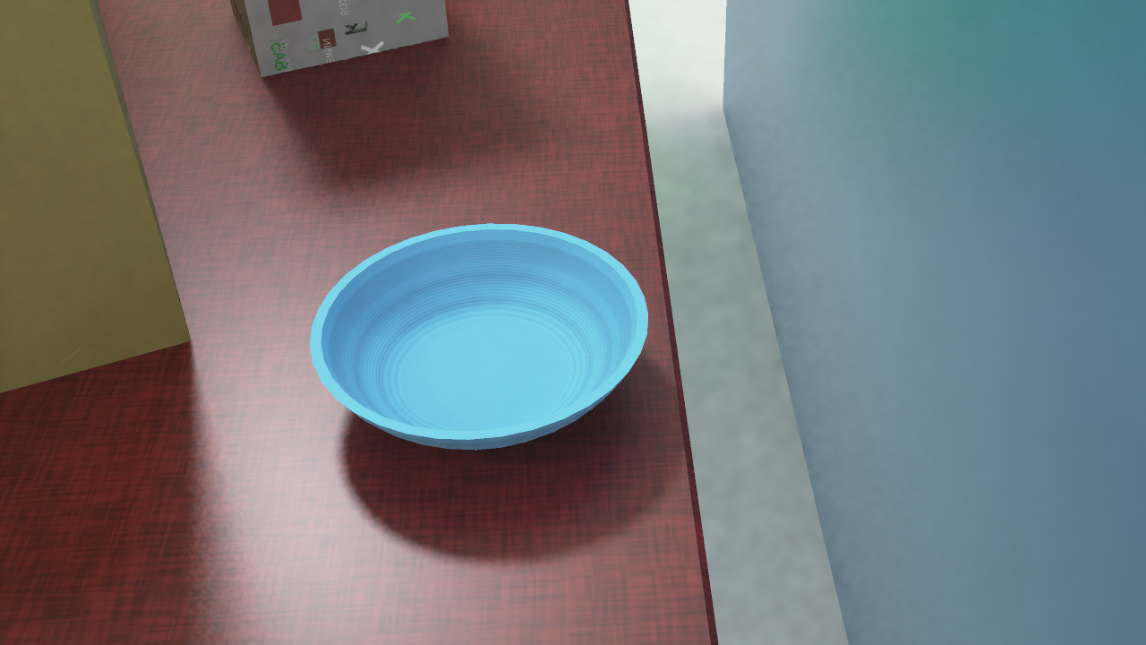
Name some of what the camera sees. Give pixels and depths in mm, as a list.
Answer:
- bowl (479, 335): 376 mm

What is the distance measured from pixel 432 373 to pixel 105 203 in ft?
0.329

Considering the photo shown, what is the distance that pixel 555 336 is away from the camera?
1.227ft

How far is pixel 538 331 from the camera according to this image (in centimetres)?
37.7

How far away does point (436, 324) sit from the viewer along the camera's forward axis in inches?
14.94

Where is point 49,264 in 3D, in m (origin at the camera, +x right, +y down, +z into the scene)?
(-0.144, -0.016, 0.354)

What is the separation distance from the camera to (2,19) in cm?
31.1

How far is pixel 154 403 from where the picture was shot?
0.365m

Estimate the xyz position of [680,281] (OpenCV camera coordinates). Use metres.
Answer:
(0.129, -0.049, 1.534)

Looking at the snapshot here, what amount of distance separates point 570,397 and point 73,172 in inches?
5.73

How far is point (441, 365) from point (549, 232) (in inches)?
2.05

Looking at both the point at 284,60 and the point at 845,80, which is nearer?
the point at 284,60

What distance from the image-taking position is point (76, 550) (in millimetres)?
324

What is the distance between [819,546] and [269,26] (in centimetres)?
85.7

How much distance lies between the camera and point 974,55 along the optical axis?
695 millimetres

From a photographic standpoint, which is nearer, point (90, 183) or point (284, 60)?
point (90, 183)

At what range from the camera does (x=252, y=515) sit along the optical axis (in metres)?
0.330
